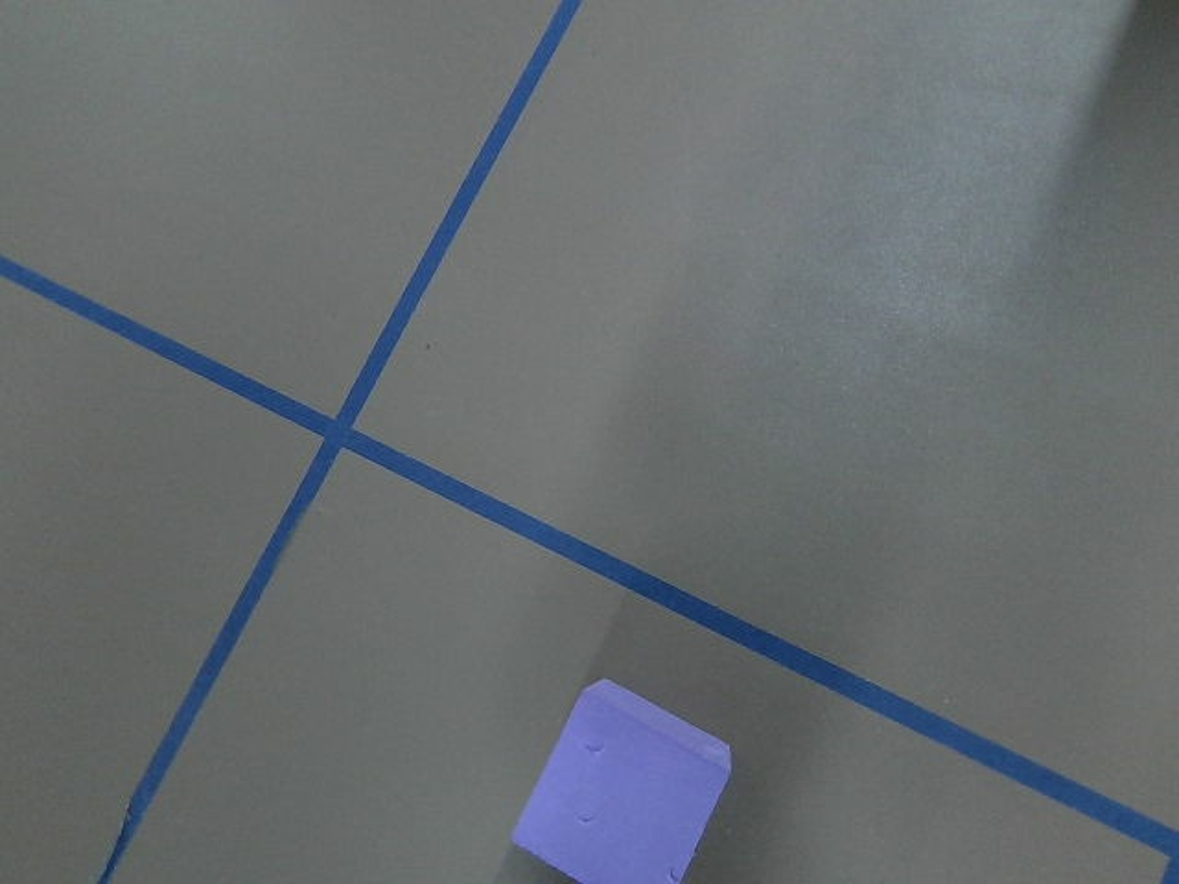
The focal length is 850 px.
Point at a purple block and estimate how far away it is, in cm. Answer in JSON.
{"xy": [632, 781], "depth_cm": 31.1}
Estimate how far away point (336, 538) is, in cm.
41.1
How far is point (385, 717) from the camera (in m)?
0.390
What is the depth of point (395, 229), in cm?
44.0
